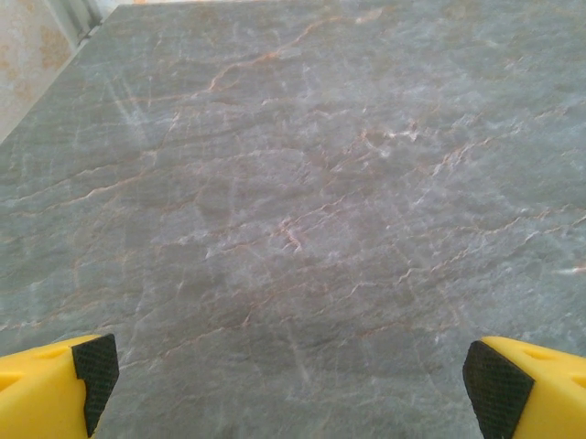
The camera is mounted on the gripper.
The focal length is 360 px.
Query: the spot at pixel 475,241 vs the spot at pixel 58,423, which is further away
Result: Ranking the spot at pixel 475,241 and the spot at pixel 58,423 by depth, the farther comes out as the spot at pixel 475,241.
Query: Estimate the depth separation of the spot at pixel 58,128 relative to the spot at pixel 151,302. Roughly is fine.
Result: Behind the spot at pixel 151,302, at a greater camera distance, sits the spot at pixel 58,128, by 93 mm.
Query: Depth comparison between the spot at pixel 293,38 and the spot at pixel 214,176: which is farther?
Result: Between the spot at pixel 293,38 and the spot at pixel 214,176, the greater distance from the camera belongs to the spot at pixel 293,38.
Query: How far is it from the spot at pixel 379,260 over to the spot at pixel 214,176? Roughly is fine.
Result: The direct distance between the spot at pixel 379,260 and the spot at pixel 214,176 works out to 114 mm.
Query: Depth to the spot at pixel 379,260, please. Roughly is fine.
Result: In camera coordinates, the spot at pixel 379,260 has a depth of 184 mm.
